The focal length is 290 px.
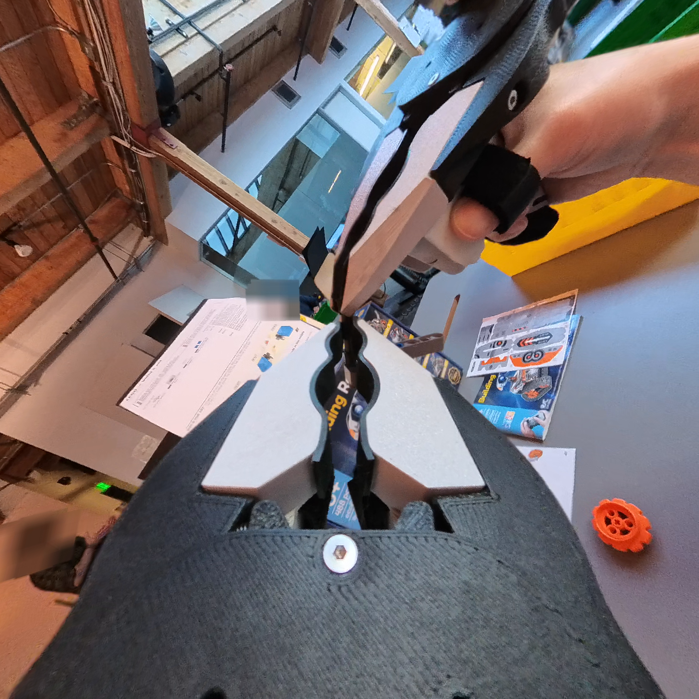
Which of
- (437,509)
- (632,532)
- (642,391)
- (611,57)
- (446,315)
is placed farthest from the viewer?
(446,315)

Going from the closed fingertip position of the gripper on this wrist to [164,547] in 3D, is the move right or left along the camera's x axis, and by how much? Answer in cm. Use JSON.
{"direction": "left", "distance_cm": 3.4}

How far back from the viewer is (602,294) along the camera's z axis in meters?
0.397

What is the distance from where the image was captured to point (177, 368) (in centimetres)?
55.5

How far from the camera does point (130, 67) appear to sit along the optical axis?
7.309 ft

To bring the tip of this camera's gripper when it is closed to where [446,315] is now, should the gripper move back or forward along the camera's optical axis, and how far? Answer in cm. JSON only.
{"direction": "forward", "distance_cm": 56.3}

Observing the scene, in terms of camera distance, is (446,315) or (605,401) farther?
(446,315)

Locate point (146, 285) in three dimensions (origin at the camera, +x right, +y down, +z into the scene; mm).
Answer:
(-2943, -927, 4253)

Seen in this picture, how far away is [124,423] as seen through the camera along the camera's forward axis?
378.7cm

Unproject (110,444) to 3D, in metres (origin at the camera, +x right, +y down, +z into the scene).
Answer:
(-3.012, 1.198, 3.690)

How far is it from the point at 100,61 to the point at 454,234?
3588 millimetres

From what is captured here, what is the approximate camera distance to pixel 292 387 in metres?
0.092

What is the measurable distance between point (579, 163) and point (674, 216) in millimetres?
394

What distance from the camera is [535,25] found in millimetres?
100

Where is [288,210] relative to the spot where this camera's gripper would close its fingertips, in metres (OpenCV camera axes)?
(-1.010, -2.296, 4.739)

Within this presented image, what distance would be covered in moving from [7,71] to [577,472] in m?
3.822

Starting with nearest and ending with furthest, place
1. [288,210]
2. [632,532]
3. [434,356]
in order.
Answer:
[632,532]
[434,356]
[288,210]

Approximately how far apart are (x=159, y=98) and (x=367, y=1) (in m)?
4.313

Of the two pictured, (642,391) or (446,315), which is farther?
(446,315)

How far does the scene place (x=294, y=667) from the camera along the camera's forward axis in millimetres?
39

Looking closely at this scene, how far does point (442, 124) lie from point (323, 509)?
0.407 meters

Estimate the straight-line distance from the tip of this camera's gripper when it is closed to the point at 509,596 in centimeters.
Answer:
12.2

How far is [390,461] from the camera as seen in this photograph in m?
0.069

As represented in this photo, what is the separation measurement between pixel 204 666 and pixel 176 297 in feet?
15.777

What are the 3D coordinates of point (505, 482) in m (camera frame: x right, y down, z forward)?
(0.035, 0.029, 0.065)

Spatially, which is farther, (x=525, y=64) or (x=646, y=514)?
(x=646, y=514)

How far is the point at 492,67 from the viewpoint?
0.110 m
